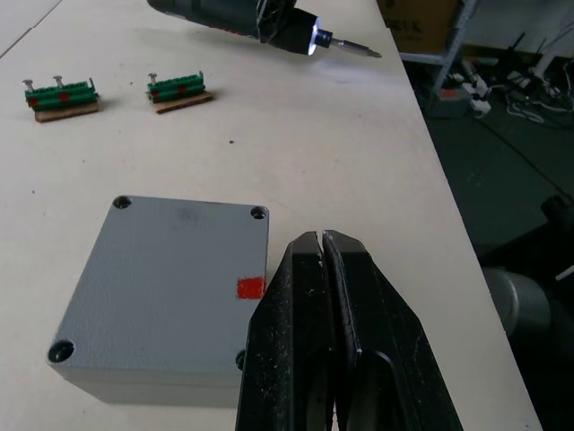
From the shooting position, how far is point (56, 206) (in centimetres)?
22.0

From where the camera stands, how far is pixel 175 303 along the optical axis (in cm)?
13.1

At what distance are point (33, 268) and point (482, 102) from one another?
176.2 centimetres

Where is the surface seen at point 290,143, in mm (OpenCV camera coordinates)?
(2, -56, 279)

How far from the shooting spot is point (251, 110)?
0.300m

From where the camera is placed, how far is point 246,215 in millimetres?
160

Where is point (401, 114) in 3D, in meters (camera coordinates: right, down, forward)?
(0.103, -0.091, 0.320)

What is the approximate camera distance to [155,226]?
0.498ft

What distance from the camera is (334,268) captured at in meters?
0.077

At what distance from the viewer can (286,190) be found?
0.246 meters

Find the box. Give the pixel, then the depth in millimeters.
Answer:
(166, 291), 133 millimeters

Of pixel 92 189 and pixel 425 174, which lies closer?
pixel 92 189

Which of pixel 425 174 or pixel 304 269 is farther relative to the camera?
pixel 425 174

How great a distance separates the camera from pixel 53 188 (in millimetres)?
229

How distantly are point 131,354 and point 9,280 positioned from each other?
11.9cm

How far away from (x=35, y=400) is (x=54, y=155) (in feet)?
0.536

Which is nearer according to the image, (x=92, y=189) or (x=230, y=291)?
(x=230, y=291)

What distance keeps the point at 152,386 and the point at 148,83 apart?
0.769ft
